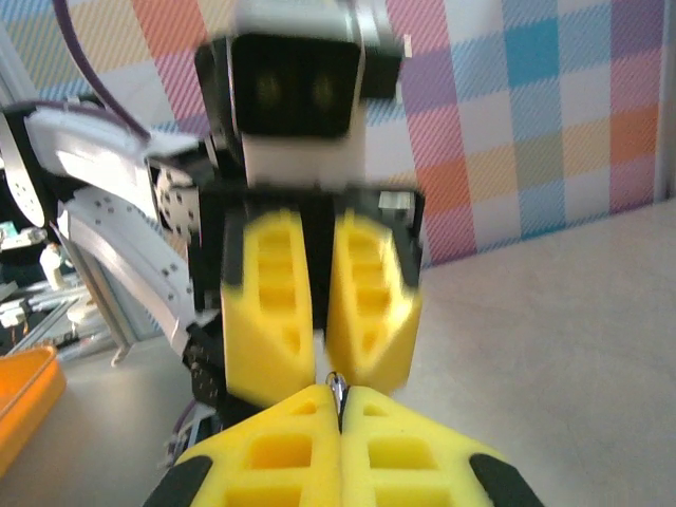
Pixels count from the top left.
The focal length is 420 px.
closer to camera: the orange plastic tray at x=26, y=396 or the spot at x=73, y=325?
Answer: the orange plastic tray at x=26, y=396
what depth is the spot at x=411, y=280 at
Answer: 13.2 cm
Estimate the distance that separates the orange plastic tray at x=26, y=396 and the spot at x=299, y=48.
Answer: 62.5 cm
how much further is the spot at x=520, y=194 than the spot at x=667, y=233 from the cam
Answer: 11.5 cm
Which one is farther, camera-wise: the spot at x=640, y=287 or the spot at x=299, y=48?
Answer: the spot at x=640, y=287
